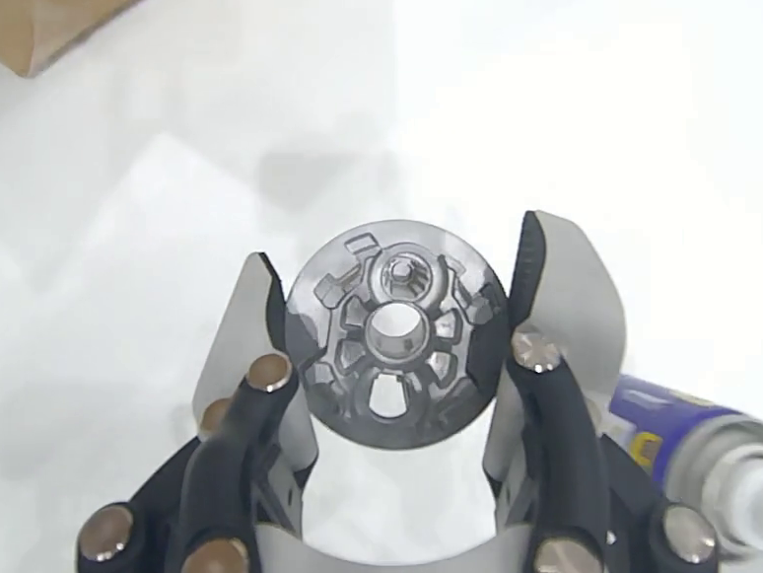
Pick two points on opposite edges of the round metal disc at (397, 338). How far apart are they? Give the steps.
Real size: about 4.9 cm
Opposite edges: (397, 221), (397, 449)
Size in pixels = 449 - 221 = 228 px
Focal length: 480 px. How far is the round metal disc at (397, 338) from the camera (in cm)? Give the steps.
Distance from the camera = focal length * real size / size in pixels = 480 * 4.9 / 228 = 10.3 cm
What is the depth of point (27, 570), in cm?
19.4
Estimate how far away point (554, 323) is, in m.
0.092
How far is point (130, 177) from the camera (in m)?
0.209
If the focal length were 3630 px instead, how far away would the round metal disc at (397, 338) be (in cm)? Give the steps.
Distance from the camera = focal length * real size / size in pixels = 3630 * 4.9 / 228 = 78.0 cm
